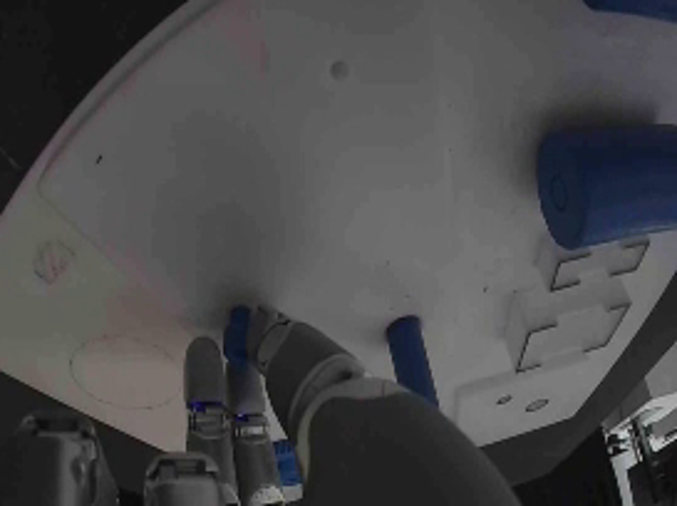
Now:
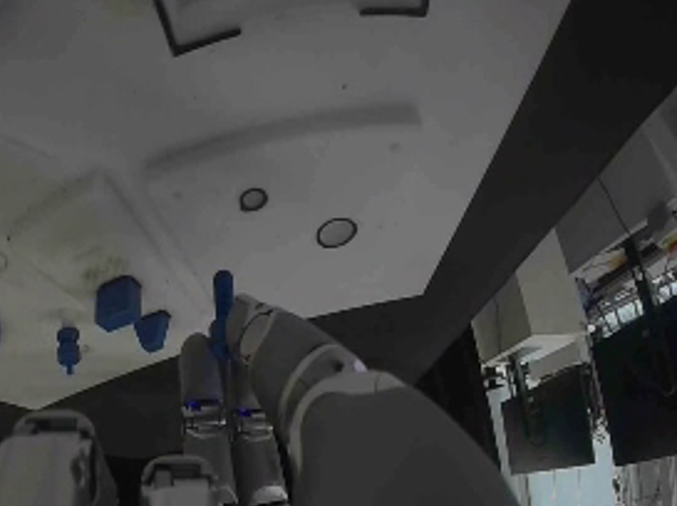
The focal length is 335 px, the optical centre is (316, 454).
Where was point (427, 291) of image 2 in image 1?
[576, 413]
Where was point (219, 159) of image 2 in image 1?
[497, 385]
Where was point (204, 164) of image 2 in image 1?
[490, 387]
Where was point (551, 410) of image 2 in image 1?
[676, 471]
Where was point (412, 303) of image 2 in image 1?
[565, 421]
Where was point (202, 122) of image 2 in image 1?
[494, 370]
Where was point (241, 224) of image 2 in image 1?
[492, 407]
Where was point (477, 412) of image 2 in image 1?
[605, 484]
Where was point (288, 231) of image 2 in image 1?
[513, 407]
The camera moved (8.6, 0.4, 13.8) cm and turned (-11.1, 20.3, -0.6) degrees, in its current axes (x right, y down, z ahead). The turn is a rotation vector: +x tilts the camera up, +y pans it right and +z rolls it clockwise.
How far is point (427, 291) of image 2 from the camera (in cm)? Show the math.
In image 1: (576, 413)
Lens distortion: too large to triangulate
Depth ~ 26.7 cm
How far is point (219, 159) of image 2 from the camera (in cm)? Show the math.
In image 1: (497, 385)
Lens distortion: too large to triangulate
Depth ~ 10.4 cm
